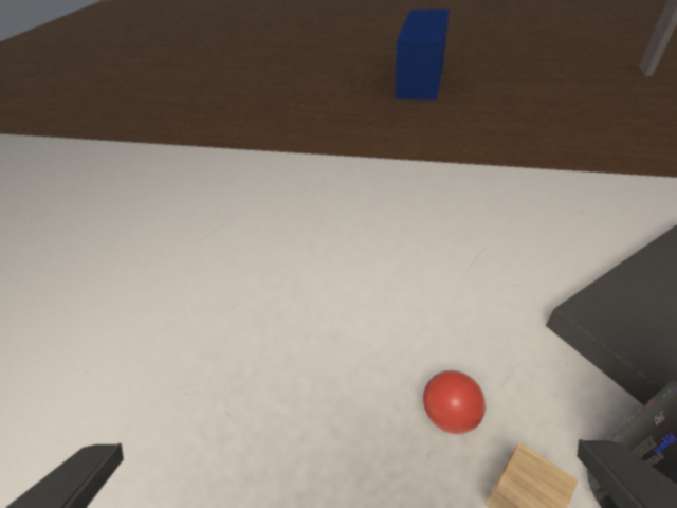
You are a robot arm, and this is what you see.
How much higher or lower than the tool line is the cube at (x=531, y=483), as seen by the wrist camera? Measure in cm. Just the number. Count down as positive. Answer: +11.0
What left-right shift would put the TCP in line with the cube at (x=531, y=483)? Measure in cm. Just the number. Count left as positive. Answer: -10.7
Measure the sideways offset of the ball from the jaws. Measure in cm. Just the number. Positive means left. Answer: -7.1
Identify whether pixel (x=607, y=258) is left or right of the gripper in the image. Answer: right
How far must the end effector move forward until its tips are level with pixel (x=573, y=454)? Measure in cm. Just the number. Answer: 15.3
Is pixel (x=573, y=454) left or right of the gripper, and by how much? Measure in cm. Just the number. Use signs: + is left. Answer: -15.4
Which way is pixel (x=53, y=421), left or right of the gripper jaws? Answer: left
